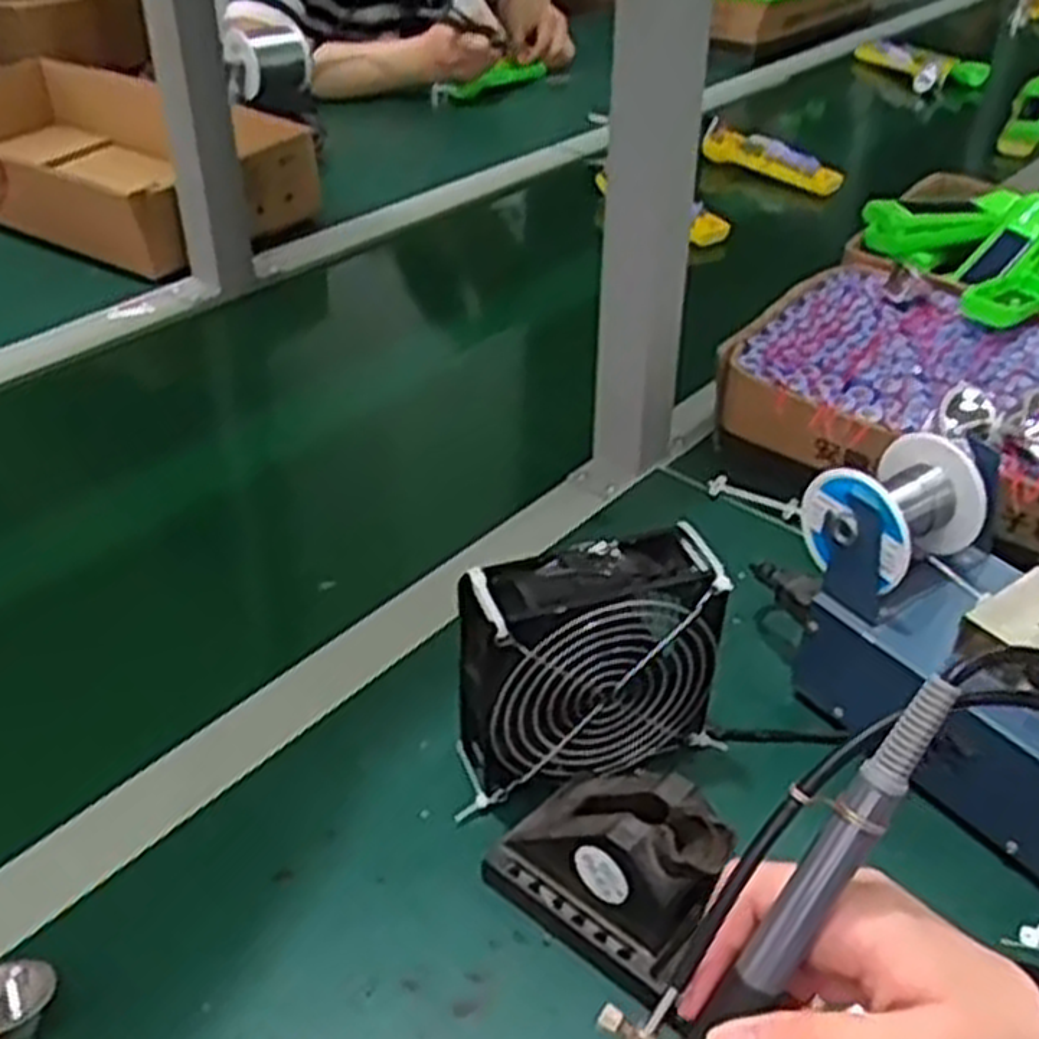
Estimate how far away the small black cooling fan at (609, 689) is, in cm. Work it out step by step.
Edges: (690, 523), (457, 821)
Real size ≈ 18.0 cm
Size in pixels = sqrt((690 - 457)^2 + (821 - 523)^2) = 378 px
Focal length ≈ 1150 px
Distance from the camera = focal length * real size / size in pixels = 1150 * 18.0 / 378 = 54.8 cm
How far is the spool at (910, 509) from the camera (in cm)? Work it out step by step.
Edges: (808, 552), (980, 473)
Real size ≈ 9.6 cm
Size in pixels = sqrt((980 - 808)^2 + (552 - 473)^2) = 189 px
Distance from the camera = focal length * real size / size in pixels = 1150 * 9.6 / 189 = 58.4 cm
